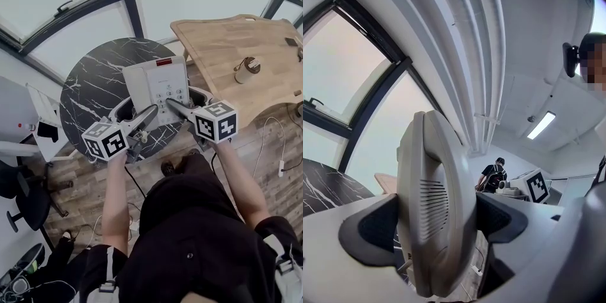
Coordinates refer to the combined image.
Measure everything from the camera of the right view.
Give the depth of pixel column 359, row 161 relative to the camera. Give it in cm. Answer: That's 71.6 cm.
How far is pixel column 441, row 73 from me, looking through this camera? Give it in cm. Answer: The camera is 77.1 cm from pixel column 441, row 73.
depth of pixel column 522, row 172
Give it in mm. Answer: Looks like 3187 mm.
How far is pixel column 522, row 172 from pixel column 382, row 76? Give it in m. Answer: Somewhere around 4.272 m.
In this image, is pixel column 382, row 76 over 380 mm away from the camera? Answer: yes
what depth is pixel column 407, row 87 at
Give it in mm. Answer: Somewhere near 862 mm.
